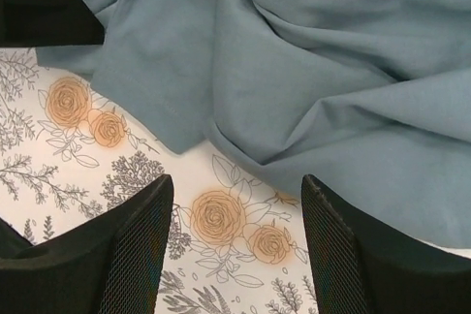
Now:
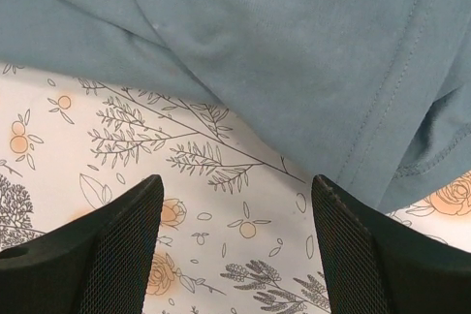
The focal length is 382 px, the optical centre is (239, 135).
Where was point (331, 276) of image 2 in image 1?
on the gripper
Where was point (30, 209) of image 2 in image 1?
hidden
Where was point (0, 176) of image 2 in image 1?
[139, 153]
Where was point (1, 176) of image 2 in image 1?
[140, 153]
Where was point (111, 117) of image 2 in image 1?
hidden
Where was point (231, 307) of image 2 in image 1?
hidden
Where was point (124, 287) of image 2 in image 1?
on the gripper
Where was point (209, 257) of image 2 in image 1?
hidden
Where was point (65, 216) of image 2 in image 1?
[195, 190]
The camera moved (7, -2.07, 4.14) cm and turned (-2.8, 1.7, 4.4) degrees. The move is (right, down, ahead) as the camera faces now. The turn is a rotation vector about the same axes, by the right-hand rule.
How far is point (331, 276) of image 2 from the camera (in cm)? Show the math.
Match in image 1: it moves with the camera, so can't triangulate
Depth ≈ 11.8 cm
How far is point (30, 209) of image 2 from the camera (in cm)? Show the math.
Match in image 1: hidden, so can't triangulate
Depth ≈ 23.6 cm
